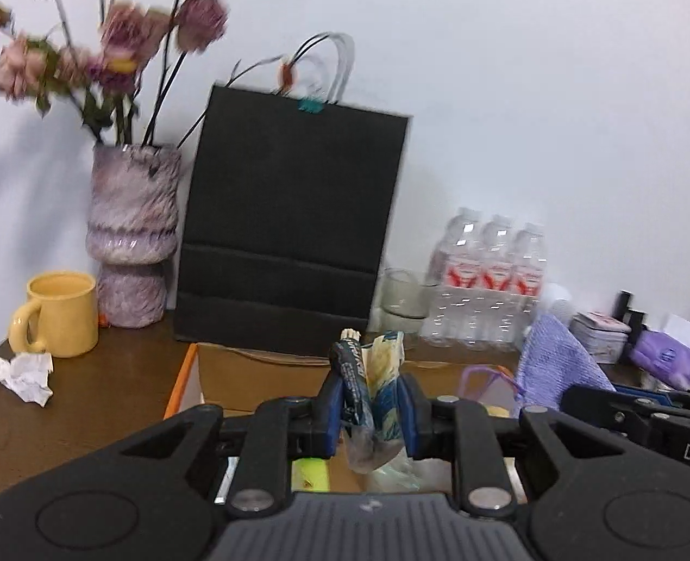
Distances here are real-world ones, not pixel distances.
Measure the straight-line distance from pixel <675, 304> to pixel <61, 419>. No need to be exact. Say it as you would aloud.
One thousand one hundred ninety-six millimetres.
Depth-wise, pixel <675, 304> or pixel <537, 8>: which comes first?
Pixel <537, 8>.
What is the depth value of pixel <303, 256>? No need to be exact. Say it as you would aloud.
Five hundred three millimetres.
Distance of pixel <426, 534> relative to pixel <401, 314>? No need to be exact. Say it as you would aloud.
Five hundred fifty-five millimetres.
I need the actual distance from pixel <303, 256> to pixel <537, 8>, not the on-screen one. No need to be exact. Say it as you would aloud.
Five hundred eighty-seven millimetres.
